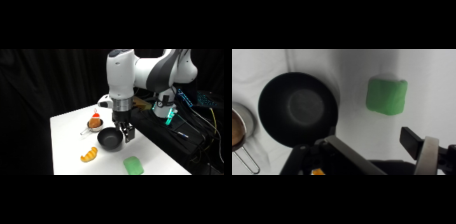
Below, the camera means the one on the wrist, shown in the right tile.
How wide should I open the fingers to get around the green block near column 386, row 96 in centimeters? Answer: 8.8 centimetres
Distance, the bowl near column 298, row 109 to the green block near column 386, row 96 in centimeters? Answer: 22.5 centimetres
